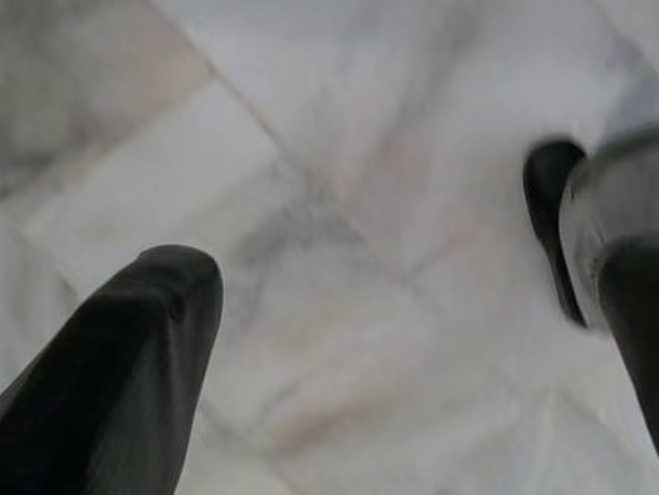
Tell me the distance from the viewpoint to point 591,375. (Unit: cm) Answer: 61.4 cm
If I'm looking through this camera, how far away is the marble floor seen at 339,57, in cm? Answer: 61.2 cm
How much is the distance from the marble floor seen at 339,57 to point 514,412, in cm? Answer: 41.7 cm
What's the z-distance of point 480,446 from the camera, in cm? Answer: 65.1 cm
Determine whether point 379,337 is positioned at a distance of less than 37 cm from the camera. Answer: nope
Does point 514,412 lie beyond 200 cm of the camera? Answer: nope
